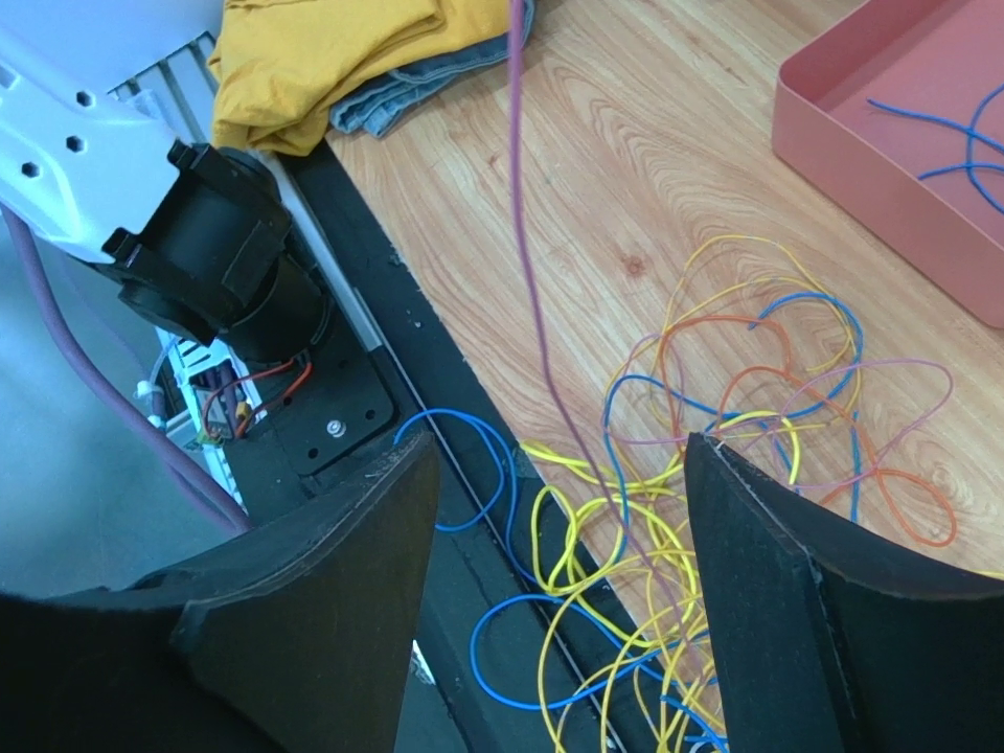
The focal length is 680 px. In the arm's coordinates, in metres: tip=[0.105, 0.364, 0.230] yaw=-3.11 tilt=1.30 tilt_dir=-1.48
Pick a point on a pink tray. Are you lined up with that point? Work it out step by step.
Pink tray: pixel (916, 53)
Spot straight below the gripper: (642, 575)
Error right in the picture ≈ 0.189 m
Error up in the picture ≈ 0.312 m
Picture right, in the arm's axes = (cos(yaw), sin(yaw)) = (cos(-3.11), sin(-3.11)) = (-1.000, -0.032)
Picture up, in the arm's axes = (-sin(yaw), cos(yaw)) = (0.032, -1.000)
Move = error right * picture right + error up * picture up = 0.189 * (-1.000, -0.032) + 0.312 * (0.032, -1.000) = (-0.179, -0.318) m
Goal = tip + move = (0.105, 0.364) + (-0.179, -0.318) = (-0.074, 0.046) m
Length of the move = sqrt((-0.179)^2 + (-0.318)^2) = 0.365 m
Lined up (within 0.02 m)? 0.365 >= 0.02, so no
